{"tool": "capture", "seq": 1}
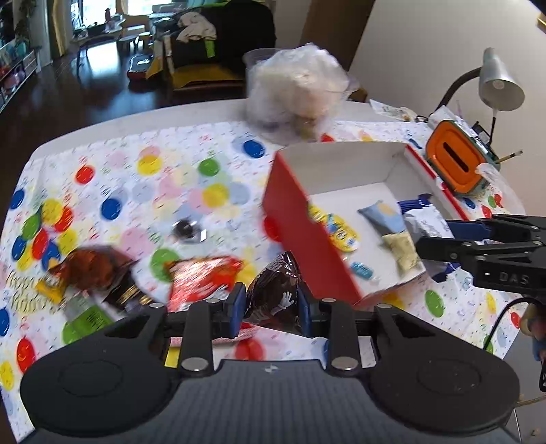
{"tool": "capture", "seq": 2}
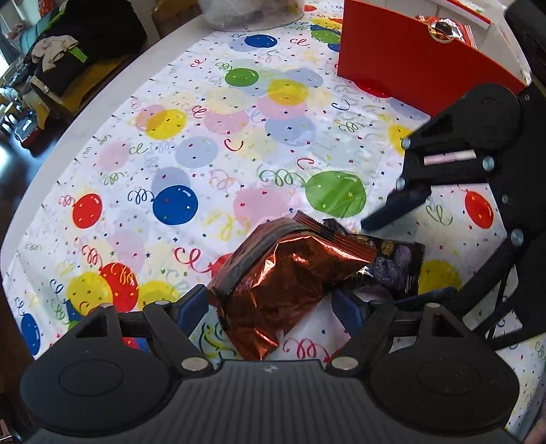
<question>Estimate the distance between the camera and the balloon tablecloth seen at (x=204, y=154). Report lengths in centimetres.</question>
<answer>23 centimetres</answer>
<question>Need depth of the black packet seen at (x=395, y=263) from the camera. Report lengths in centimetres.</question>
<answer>16 centimetres</answer>
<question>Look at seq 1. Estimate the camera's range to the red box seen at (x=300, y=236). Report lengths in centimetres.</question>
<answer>30 centimetres</answer>
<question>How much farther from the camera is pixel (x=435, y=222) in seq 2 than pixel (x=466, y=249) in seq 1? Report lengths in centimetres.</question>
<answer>5 centimetres</answer>
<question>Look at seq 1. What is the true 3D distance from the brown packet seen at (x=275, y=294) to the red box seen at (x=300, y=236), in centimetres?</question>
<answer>17 centimetres</answer>
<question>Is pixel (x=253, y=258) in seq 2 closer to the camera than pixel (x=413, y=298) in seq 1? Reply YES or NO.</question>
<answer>YES</answer>
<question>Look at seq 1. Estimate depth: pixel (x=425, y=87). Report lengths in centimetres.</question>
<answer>79 centimetres</answer>
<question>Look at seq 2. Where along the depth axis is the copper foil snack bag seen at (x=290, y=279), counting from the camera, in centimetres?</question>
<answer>13 centimetres</answer>
